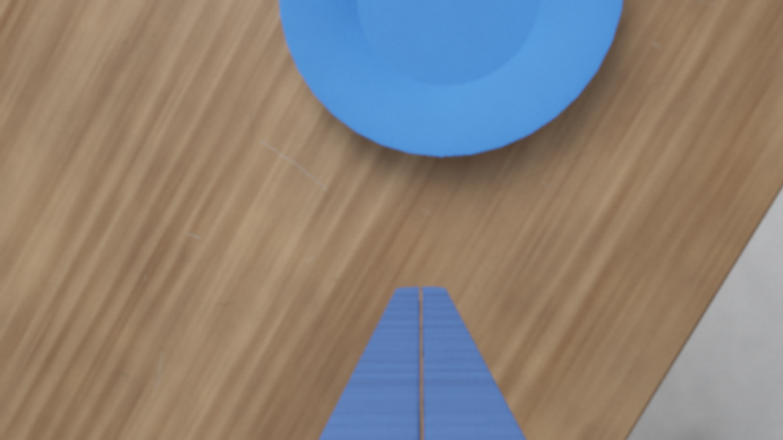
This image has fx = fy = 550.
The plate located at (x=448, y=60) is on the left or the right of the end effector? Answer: right
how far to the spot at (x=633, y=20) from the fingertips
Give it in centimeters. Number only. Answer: 16.2
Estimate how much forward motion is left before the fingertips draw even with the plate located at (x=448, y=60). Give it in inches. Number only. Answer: 5.0
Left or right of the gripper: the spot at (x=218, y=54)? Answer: left
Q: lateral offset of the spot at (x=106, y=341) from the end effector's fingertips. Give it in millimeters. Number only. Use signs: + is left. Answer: 145
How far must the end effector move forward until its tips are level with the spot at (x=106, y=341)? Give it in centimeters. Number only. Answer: 7.1
